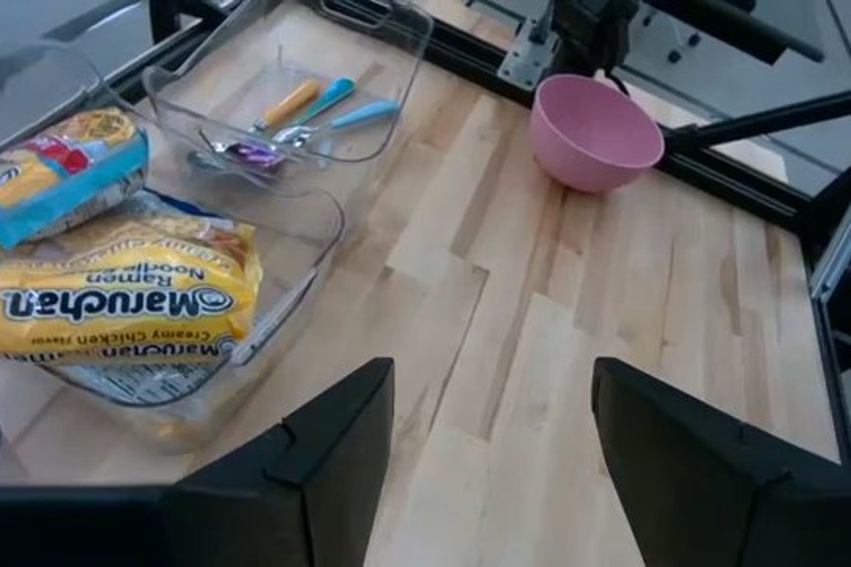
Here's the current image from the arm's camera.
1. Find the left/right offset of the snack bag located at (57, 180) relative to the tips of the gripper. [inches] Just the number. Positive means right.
-9.0
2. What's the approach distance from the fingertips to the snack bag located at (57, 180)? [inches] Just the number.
7.3
